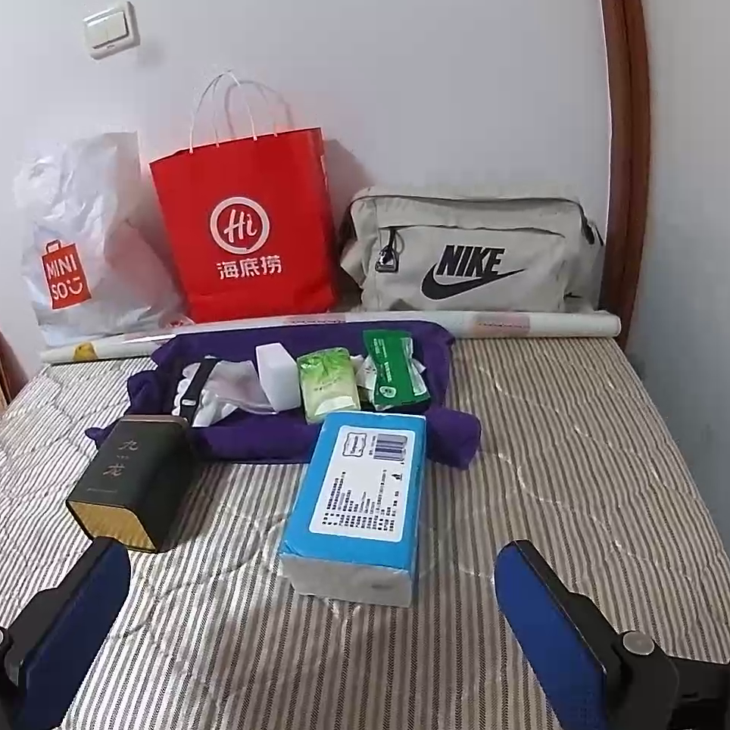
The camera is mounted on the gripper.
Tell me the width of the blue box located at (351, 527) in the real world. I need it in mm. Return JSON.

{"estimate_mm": 91}

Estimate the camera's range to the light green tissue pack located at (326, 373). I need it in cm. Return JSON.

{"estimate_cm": 46.8}

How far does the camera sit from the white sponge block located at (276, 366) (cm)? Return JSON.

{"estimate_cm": 47.7}

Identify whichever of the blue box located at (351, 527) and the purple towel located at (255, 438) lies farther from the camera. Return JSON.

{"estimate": "purple towel"}

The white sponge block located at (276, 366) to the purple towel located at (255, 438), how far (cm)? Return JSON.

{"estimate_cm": 8.1}

